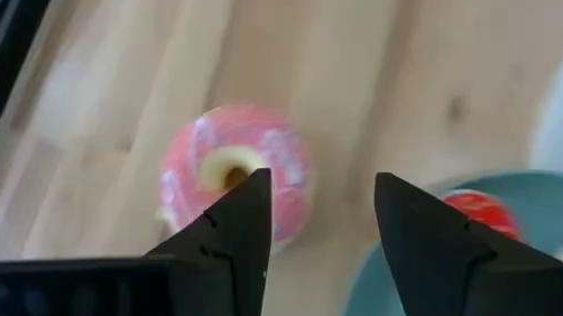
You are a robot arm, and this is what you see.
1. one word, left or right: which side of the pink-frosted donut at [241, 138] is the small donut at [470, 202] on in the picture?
Right
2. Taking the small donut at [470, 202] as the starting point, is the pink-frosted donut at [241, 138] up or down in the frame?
Up
